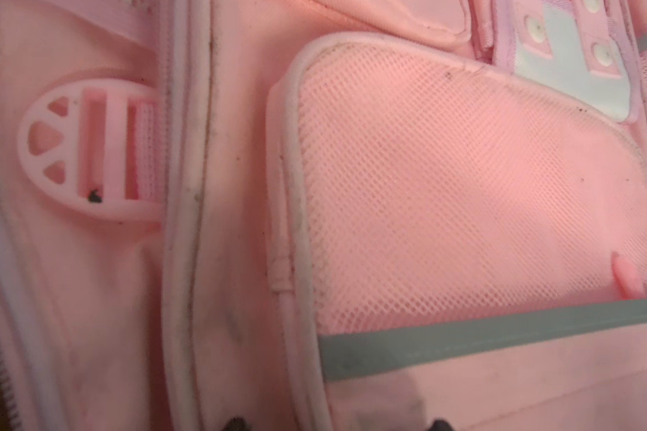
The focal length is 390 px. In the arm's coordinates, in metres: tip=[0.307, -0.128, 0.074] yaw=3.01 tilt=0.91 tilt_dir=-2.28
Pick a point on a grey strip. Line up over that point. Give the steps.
Grey strip: at (357, 355)
Where the gripper would land: (330, 402)
Error right in the image: about 0.003 m
Error up in the image: about 0.010 m
Image right, in the arm's axes = (cos(yaw), sin(yaw)) = (cos(3.01), sin(3.01)) = (-0.991, 0.131)
Image up, in the arm's axes = (-sin(yaw), cos(yaw)) = (-0.131, -0.991)
Move = error right * image right + error up * image up = 0.003 * (-0.991, 0.131) + 0.010 * (-0.131, -0.991) = (-0.004, -0.010) m
Goal = tip + move = (0.307, -0.128) + (-0.004, -0.010) = (0.303, -0.138) m
Length of the move = sqrt((-0.004)^2 + (-0.010)^2) = 0.011 m
Lined up to begin with (within 0.02 m)? 0.011 < 0.02, so yes
